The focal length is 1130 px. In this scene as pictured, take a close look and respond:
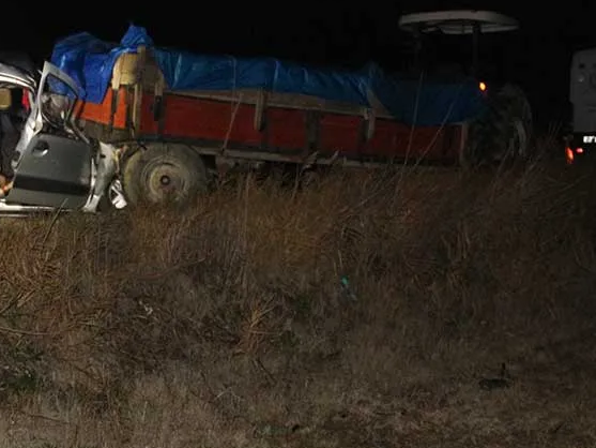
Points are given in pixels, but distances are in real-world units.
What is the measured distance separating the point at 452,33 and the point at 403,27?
1.07m

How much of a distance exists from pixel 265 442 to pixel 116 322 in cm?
123

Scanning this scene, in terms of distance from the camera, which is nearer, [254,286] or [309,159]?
[254,286]

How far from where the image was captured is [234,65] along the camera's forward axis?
34.6 ft

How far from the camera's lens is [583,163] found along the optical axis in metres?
10.9

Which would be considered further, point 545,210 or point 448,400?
point 545,210

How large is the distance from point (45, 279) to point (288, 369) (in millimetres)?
1367

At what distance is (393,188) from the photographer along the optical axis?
8250 millimetres

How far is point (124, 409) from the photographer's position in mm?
5214

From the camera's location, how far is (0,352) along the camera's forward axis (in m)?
5.33

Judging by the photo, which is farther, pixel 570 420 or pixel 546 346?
pixel 546 346

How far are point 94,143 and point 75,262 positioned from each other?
150 inches

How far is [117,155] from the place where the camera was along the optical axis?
9853 millimetres

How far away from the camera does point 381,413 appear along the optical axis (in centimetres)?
561

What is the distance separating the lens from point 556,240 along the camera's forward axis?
8.87 m

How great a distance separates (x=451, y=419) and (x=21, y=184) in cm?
486

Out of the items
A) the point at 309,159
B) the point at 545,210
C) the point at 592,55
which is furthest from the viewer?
the point at 592,55

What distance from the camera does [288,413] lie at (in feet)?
17.9

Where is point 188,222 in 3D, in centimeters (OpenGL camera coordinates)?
(-68, 1, -697)

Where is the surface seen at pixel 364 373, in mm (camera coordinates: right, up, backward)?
(348, -791, -6097)

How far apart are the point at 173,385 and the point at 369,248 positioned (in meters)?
2.39

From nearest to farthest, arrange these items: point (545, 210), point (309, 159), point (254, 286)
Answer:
point (254, 286) → point (545, 210) → point (309, 159)

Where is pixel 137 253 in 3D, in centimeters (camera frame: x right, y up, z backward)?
(-93, -17, -651)
